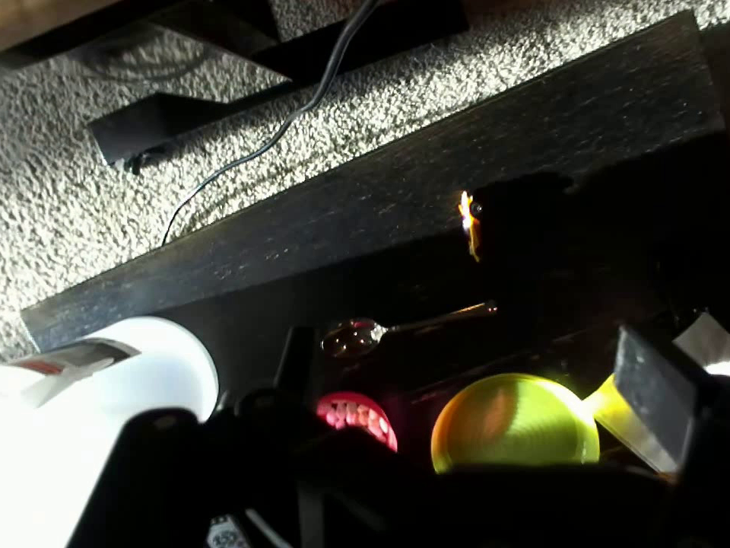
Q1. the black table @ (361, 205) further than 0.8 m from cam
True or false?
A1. false

